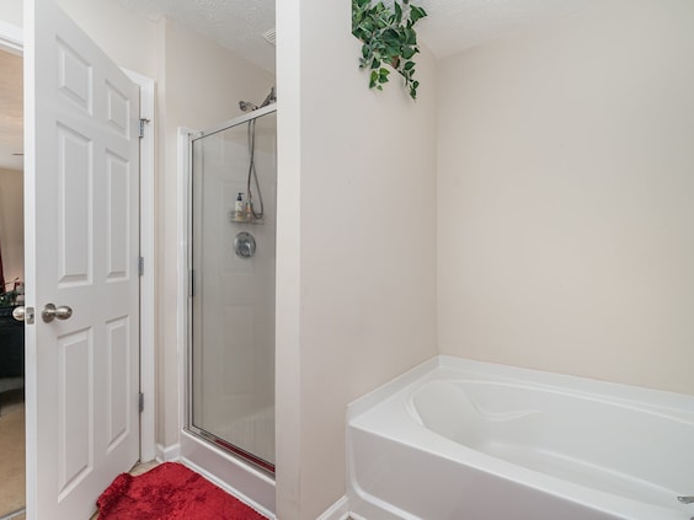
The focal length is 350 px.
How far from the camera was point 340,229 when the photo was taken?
4.83 ft

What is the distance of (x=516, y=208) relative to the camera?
6.80 ft

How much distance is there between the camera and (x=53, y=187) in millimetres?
1247

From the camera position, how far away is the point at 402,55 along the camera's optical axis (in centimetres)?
173

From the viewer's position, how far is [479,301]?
2.20 metres

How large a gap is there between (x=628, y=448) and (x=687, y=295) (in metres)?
0.74

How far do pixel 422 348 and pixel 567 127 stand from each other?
4.72 feet

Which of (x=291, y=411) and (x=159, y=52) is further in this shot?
(x=159, y=52)

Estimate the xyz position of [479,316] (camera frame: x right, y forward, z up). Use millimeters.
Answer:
(804, 2204, -346)

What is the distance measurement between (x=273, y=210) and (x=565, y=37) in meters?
1.79

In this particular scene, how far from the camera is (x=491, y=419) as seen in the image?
198 cm

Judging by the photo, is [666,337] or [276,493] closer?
[276,493]

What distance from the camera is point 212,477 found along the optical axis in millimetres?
1718

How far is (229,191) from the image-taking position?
77.0 inches

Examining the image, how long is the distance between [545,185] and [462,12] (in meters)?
1.01

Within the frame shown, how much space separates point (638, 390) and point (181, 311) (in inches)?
92.6

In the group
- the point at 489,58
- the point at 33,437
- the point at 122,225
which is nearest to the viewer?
the point at 33,437

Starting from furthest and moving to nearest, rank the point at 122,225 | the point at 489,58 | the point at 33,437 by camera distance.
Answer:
1. the point at 489,58
2. the point at 122,225
3. the point at 33,437

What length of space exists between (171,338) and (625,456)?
2.29m

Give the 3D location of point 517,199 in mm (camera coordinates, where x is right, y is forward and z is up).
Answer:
(968, 2066, 345)

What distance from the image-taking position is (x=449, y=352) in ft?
7.56

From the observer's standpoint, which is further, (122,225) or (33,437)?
(122,225)

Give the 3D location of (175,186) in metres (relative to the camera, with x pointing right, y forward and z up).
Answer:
(-0.95, 1.92, 0.41)
